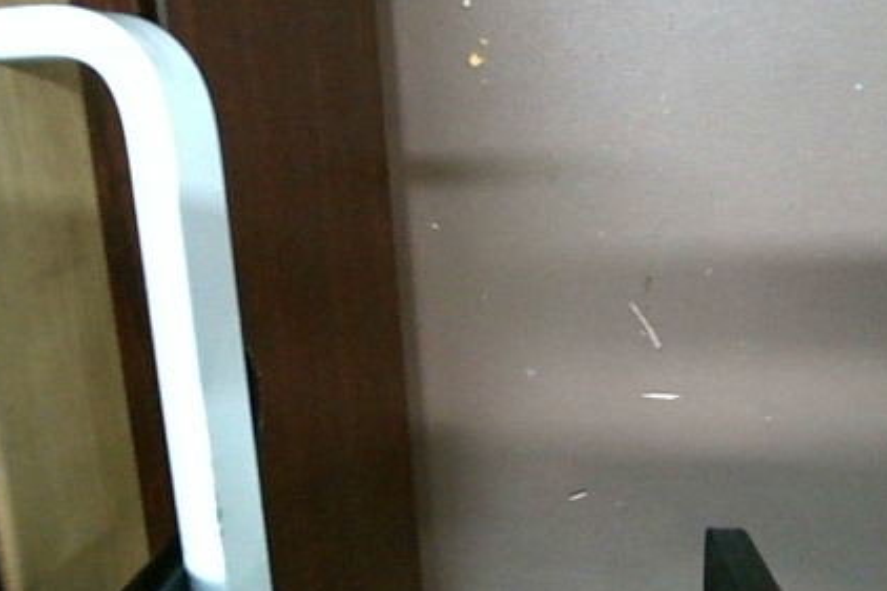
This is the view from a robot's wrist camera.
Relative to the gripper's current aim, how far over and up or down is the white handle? 41 mm to the left and 89 mm up to line up with the white handle.
